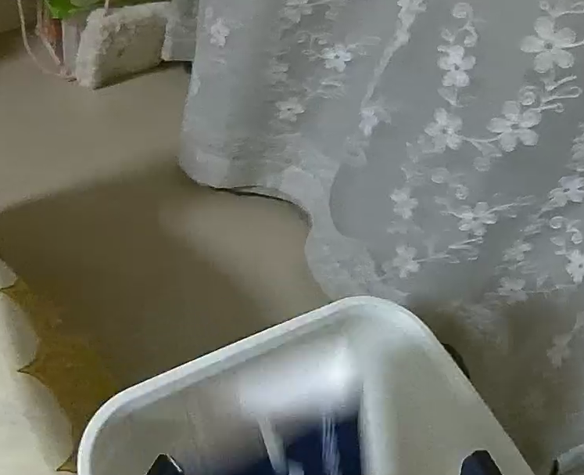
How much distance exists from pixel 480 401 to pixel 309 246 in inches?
14.85

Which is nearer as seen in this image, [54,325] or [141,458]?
[141,458]

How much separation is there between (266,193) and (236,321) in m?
0.218

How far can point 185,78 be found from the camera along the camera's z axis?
0.950 metres

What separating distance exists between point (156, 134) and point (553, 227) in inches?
25.13

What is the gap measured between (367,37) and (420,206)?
0.214 metres

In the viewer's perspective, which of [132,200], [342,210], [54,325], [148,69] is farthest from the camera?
[148,69]

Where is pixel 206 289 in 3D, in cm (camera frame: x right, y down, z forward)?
(-11.0, 6.4, 60.8)

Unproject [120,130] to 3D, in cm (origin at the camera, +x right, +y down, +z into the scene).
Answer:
(-29.8, -19.7, 79.7)

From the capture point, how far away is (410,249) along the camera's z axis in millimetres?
470

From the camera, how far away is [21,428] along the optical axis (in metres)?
0.206

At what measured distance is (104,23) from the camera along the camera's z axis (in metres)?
0.775

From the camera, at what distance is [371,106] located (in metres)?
0.465

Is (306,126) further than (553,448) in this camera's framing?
Yes

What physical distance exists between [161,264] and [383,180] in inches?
12.39

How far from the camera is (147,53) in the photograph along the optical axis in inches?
35.29

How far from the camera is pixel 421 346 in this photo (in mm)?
298

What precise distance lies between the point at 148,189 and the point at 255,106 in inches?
8.64

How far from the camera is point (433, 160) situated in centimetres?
41.0

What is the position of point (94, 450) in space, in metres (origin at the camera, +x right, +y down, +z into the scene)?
(-0.100, 0.100, 0.206)

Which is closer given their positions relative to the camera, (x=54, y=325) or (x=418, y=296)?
(x=54, y=325)

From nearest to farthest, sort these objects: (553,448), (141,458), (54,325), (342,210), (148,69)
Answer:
(141,458) < (54,325) < (553,448) < (342,210) < (148,69)

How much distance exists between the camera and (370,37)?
50.6 centimetres
